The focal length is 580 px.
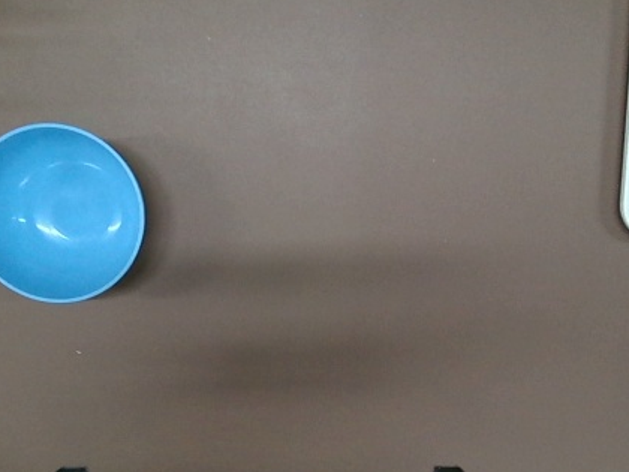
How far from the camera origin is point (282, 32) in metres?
0.471

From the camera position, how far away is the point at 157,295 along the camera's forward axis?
492mm

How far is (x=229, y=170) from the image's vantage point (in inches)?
18.98

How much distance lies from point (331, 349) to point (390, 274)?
8.3 cm

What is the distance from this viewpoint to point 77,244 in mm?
473

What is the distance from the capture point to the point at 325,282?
19.56 inches

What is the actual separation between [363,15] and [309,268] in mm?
210

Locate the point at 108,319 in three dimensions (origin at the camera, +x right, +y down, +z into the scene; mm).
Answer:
(-178, 73, 493)

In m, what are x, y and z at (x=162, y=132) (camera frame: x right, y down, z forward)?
(-0.125, -0.084, 0.476)

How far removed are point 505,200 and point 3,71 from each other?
426 mm

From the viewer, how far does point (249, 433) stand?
51.1 centimetres

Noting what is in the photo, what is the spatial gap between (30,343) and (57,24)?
0.267 m

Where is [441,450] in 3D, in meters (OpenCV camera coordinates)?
(0.114, 0.194, 0.520)

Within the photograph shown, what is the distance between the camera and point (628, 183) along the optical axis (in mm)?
494

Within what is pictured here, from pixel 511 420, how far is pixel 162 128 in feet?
1.303

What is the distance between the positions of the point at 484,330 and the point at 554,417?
0.107 m

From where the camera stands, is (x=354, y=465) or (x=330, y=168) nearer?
(x=330, y=168)

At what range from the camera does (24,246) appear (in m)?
0.458

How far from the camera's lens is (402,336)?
50.5cm

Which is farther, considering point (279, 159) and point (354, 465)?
point (354, 465)

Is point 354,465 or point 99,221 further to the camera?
point 354,465
